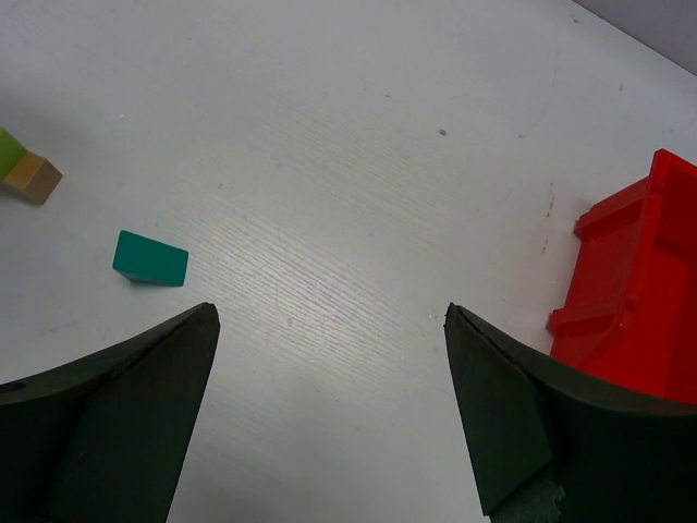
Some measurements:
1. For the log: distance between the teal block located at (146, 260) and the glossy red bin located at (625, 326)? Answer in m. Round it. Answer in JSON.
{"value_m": 0.30}
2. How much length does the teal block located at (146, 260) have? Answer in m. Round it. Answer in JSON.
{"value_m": 0.05}
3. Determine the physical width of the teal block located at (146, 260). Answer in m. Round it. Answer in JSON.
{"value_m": 0.03}
